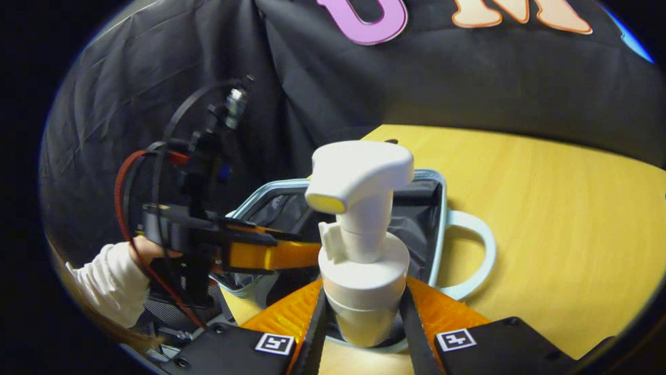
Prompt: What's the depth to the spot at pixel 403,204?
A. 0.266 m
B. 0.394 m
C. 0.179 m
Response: B

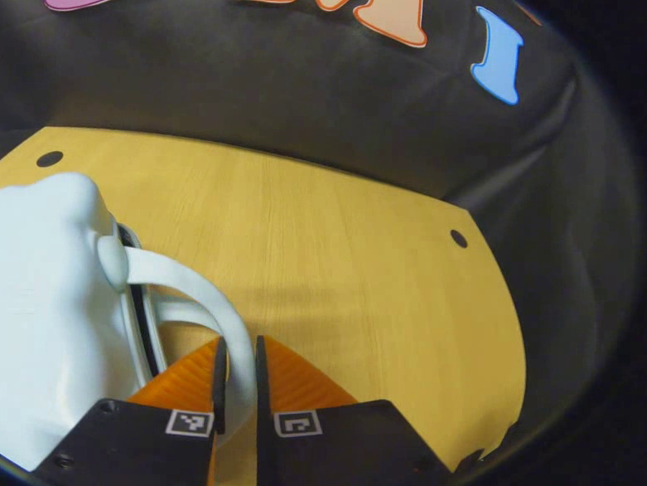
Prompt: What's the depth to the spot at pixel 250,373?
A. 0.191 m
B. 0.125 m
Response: B

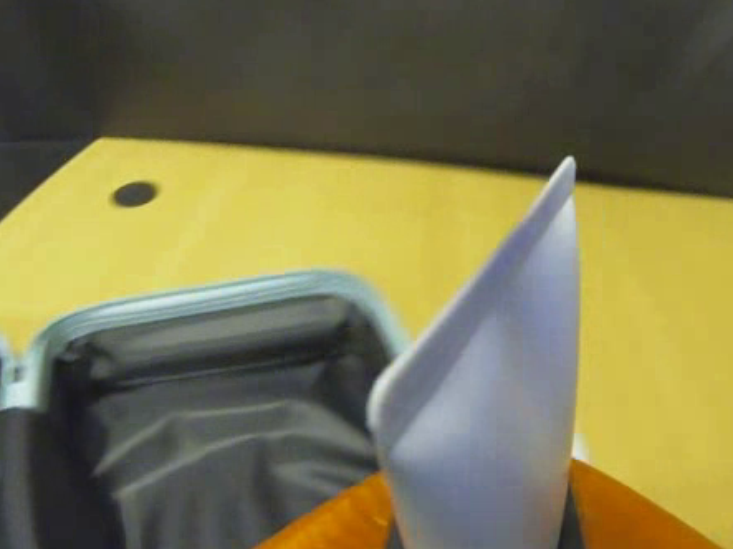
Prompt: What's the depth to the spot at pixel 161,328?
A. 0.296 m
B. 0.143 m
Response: A

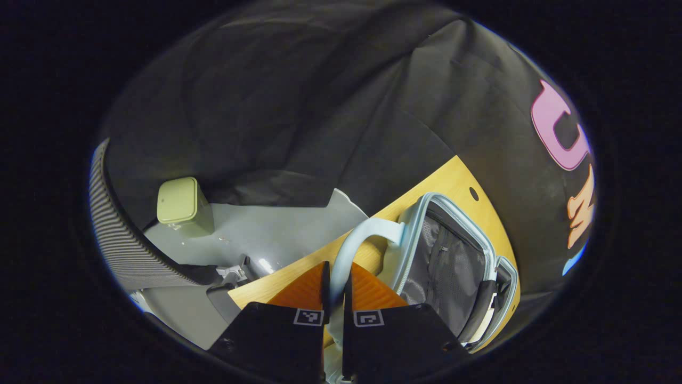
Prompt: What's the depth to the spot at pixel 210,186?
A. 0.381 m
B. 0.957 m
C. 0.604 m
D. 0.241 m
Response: C

